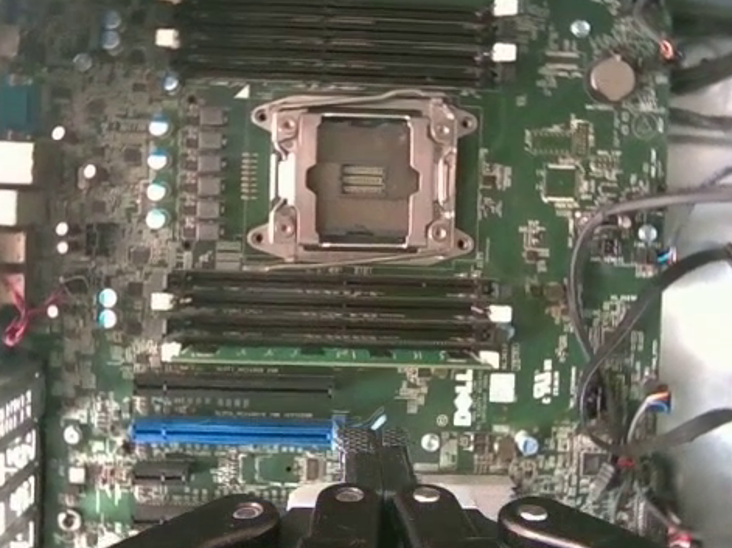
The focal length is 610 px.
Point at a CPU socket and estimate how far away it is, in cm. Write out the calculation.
Pixel: (362, 166)
Edge pixels: (271, 178), (454, 178)
Apparent size = 454 - 271 = 183 px
True size ≈ 8.4 cm
Distance = focal length * true size / apparent size = 610 * 8.4 / 183 = 28.0 cm
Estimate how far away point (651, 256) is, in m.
0.286
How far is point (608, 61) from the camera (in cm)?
28.5
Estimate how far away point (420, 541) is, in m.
0.085
